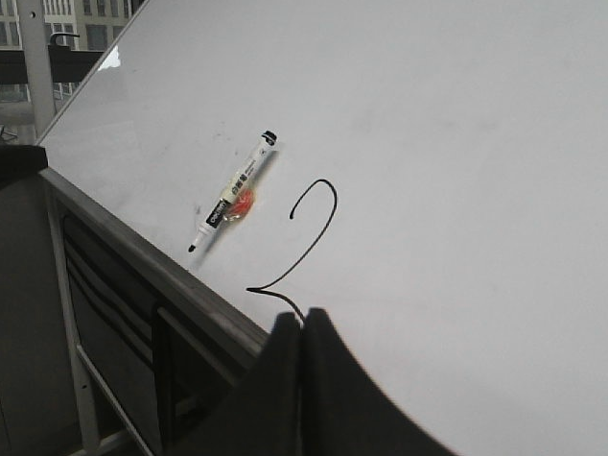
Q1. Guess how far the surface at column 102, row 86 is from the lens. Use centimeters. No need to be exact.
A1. 80 cm

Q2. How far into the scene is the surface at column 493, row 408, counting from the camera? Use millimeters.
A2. 255 mm

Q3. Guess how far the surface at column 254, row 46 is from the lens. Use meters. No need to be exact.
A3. 0.58 m

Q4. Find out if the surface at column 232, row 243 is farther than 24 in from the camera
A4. no

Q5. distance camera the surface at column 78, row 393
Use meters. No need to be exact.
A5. 1.14 m

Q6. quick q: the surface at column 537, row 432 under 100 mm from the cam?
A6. no

